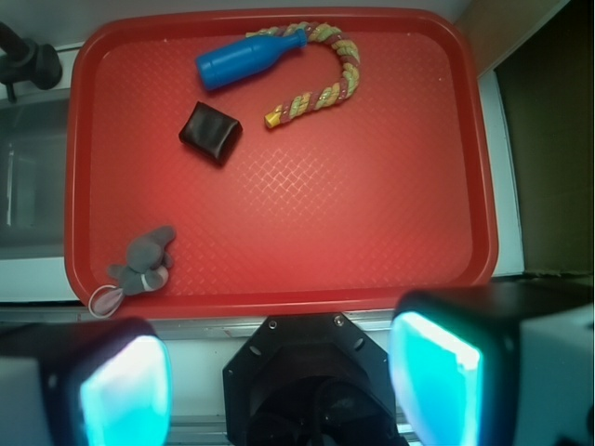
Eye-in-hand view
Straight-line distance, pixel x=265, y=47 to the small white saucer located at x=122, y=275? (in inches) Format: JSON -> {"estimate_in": null}
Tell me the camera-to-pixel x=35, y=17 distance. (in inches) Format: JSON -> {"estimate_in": 10.7}
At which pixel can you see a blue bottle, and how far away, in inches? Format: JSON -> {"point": [244, 59], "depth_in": 11.2}
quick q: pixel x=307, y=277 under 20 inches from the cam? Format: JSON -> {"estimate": true}
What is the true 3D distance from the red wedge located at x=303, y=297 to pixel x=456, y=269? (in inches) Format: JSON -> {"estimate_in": null}
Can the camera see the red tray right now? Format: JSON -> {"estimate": true}
